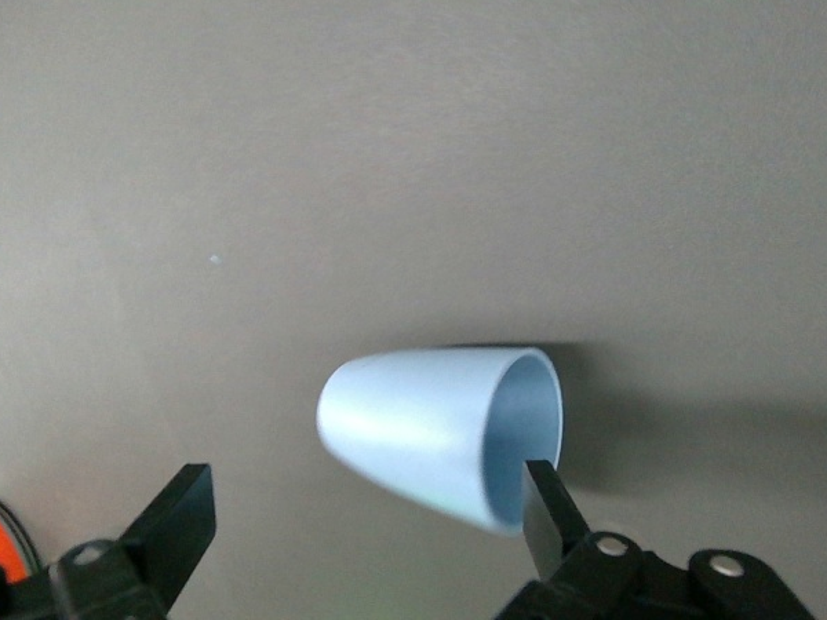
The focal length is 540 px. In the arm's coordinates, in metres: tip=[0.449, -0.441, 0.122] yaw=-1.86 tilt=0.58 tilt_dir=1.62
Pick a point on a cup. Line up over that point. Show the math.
Cup: pixel (401, 420)
Going straight down, the gripper lands at: (453, 419)
Gap right in the image ≈ -0.026 m
Gap up in the image ≈ -0.009 m
Image right, in the arm's axes = (cos(yaw), sin(yaw)) = (cos(-1.86), sin(-1.86)) = (-0.285, -0.958)
Image up, in the arm's axes = (-sin(yaw), cos(yaw)) = (0.958, -0.285)
Move = gap right · image right + gap up · image up = -0.026 · (-0.285, -0.958) + (-0.009) · (0.958, -0.285) = (-0.001, 0.027) m
New position = tip + move = (0.449, -0.441) + (-0.001, 0.027) = (0.448, -0.414) m
Length of the move = √((-0.001)² + 0.027²) = 0.027 m
Lined up already (within 0.02 m)? 0.027 ≥ 0.02, so no
